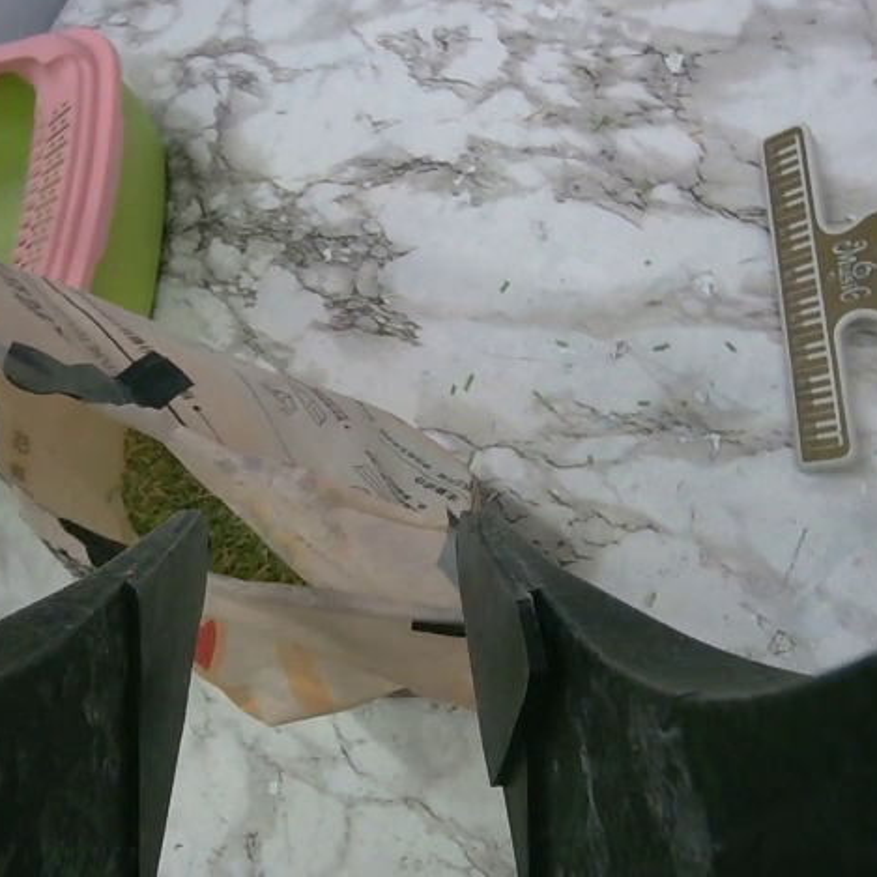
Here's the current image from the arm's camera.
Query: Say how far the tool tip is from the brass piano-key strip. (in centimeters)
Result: 24.5 centimetres
